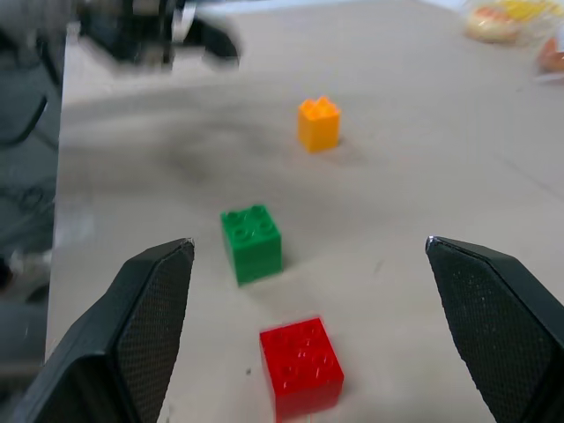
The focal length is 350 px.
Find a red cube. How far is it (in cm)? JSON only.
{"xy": [300, 366], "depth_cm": 14.2}
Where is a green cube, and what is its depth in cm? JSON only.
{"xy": [253, 242], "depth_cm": 19.7}
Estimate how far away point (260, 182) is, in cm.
29.8
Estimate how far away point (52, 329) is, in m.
0.203
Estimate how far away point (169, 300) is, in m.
0.079
